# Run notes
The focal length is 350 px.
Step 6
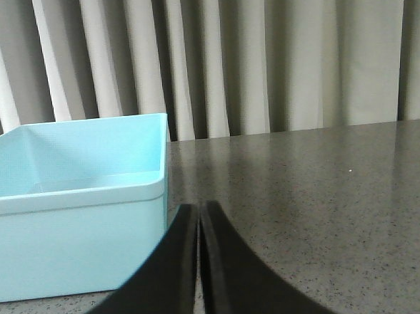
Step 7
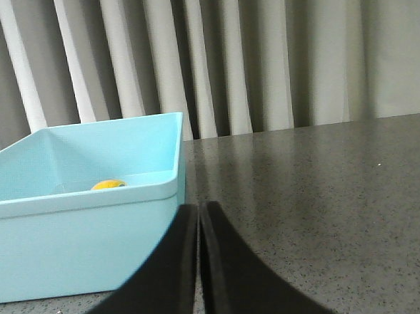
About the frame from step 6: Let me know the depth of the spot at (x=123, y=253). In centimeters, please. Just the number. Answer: 30.3
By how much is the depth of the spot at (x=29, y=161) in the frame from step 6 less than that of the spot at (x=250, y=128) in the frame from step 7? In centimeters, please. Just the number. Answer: 21.8
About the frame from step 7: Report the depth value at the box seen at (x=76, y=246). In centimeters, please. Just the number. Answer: 30.1
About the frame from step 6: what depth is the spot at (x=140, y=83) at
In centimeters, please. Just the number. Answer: 73.9
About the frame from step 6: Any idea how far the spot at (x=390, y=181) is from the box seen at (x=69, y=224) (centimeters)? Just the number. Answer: 42.4
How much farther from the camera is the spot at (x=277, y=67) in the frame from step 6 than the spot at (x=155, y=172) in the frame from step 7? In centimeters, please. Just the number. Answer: 16.7
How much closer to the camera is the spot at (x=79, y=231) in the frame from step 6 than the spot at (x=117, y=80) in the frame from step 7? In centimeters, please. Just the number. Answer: 45.3
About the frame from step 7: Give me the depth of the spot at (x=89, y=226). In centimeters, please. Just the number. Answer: 29.4
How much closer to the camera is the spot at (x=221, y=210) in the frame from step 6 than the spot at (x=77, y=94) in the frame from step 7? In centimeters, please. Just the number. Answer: 64.0
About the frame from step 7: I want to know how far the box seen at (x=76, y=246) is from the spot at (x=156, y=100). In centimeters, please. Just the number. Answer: 53.4
